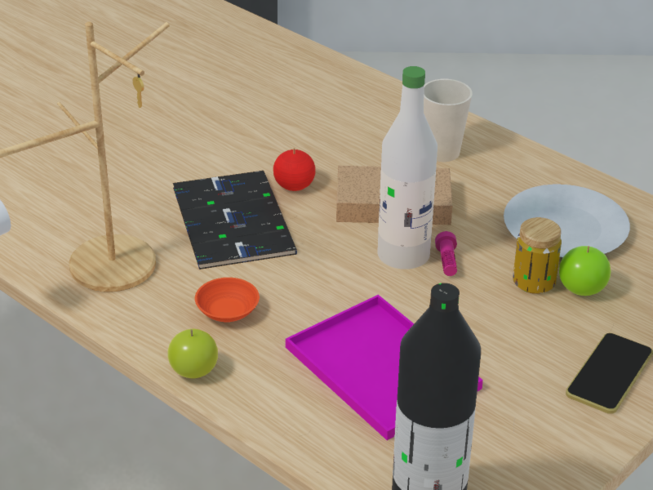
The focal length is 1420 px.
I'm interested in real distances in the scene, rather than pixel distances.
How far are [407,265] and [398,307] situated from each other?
3.45 inches

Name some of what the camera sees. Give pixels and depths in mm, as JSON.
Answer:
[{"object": "phone", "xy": [609, 373], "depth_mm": 1843}, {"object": "bottle", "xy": [436, 398], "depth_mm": 1524}]

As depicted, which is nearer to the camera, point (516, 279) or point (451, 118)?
point (516, 279)

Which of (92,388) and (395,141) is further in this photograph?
(92,388)

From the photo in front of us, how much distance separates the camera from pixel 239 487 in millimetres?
2945

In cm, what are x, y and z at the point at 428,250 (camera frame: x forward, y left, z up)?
(203.4, -14.7, -0.8)

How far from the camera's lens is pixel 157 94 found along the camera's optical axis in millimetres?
2399

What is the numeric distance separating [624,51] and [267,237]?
2.616 meters

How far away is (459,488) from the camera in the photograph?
64.05 inches

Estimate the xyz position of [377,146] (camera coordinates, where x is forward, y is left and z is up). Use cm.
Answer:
(227.9, -8.2, 15.8)

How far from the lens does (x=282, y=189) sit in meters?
2.179

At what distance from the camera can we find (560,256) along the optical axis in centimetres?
202.9

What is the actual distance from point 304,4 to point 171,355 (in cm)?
265.2

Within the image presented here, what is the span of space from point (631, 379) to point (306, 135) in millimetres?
725

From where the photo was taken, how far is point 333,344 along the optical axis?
6.200ft

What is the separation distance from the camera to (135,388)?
318.1 centimetres

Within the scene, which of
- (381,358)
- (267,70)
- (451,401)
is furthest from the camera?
(267,70)

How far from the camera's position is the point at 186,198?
2141 mm
